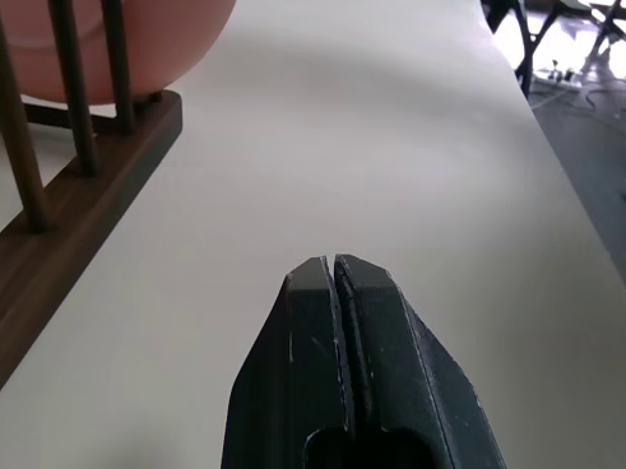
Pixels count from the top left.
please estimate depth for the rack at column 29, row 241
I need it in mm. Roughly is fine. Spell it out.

one hundred sixty-nine millimetres

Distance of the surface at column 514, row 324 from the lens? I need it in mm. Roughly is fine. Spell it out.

one hundred ninety-three millimetres

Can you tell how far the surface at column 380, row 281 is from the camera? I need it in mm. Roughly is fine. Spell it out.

eighty-three millimetres

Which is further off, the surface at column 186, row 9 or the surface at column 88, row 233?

the surface at column 186, row 9

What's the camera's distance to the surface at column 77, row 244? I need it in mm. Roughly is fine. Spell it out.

one hundred seventy-five millimetres

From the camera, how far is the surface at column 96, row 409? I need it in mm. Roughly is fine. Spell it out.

one hundred forty-three millimetres

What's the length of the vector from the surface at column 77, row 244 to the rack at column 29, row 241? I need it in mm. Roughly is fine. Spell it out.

fifteen millimetres

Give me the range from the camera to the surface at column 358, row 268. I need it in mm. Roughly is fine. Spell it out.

eighty-nine millimetres

